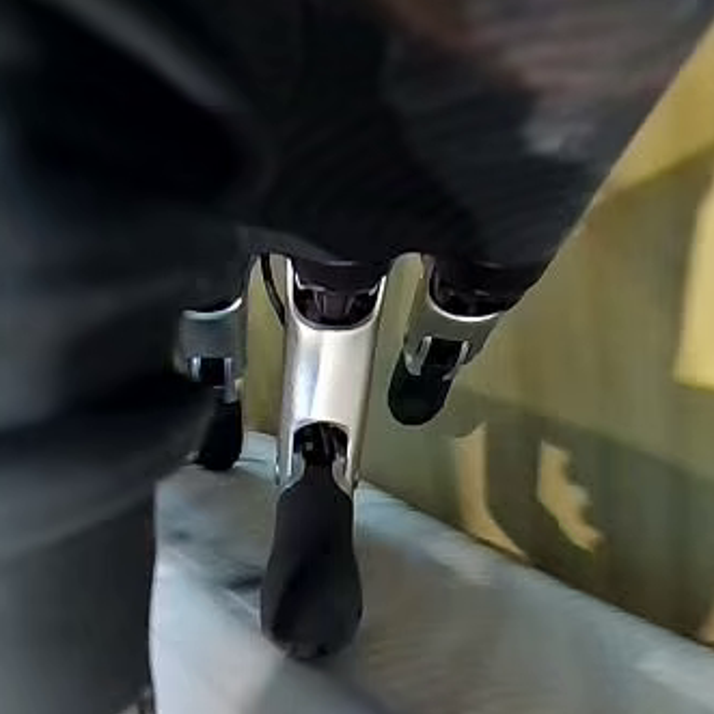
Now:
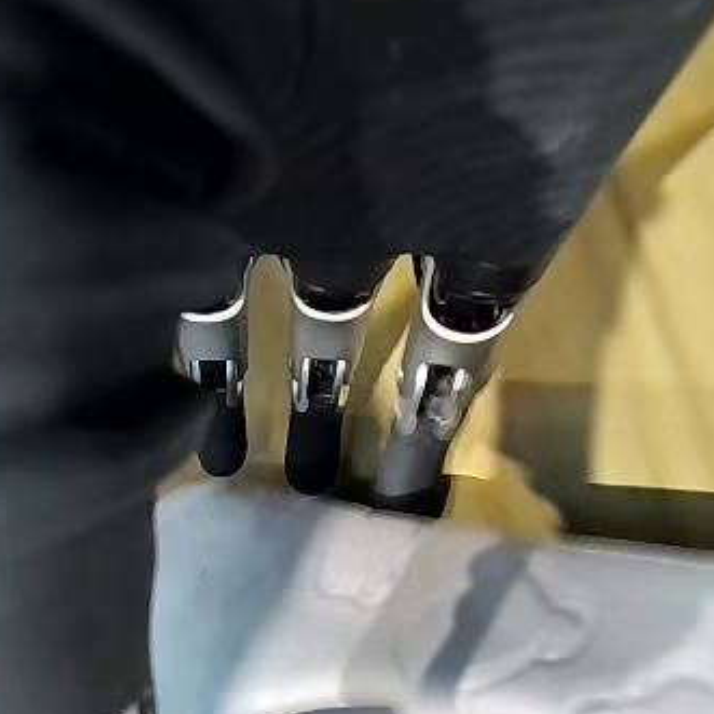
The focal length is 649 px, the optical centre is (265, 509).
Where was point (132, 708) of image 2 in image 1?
on the gripper
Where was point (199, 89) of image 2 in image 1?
on the gripper
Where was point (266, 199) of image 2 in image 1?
on the gripper
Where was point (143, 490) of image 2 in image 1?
on the gripper
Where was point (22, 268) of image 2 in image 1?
on the gripper
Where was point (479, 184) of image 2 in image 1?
on the gripper
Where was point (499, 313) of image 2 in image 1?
on the gripper
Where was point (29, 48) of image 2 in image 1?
on the gripper
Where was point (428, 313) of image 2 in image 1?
on the gripper
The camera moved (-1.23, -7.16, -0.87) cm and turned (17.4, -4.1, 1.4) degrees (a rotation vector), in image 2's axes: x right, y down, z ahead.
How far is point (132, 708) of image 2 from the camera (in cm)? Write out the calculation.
Match in image 1: it moves with the camera, so can't triangulate
Depth by eye ~ 6.1 cm
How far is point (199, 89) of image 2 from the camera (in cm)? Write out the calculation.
Match in image 1: it moves with the camera, so can't triangulate
Depth by eye ~ 4.4 cm
